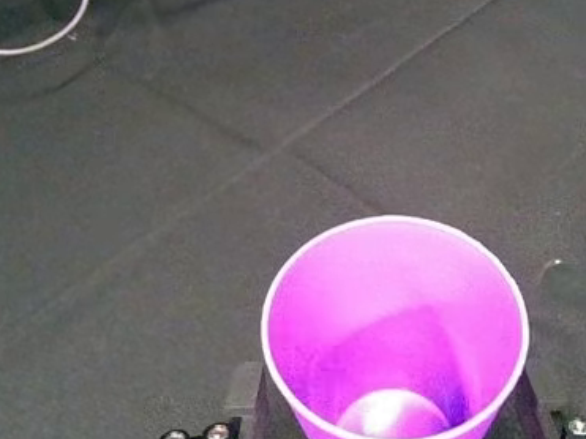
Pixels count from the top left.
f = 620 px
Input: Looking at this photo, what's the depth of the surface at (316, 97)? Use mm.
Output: The depth is 344 millimetres.
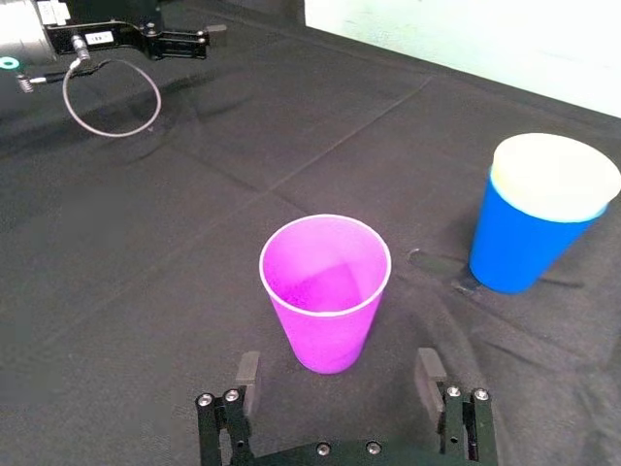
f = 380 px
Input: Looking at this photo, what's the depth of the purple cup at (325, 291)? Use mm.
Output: The depth is 245 millimetres.
